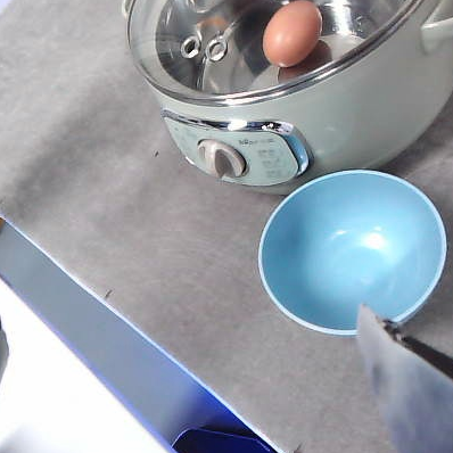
If the arm must grab whichever item is horizontally nearer the right edge of the image, which does it take, the egg at (290,34) or the lid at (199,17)?
[A] the egg [B] the lid
=> [A]
To place a cup beside the egg at (290,34) on the side away from the lid, should it go left or right of the egg at (290,34) in the image?
[A] left [B] right
=> [B]
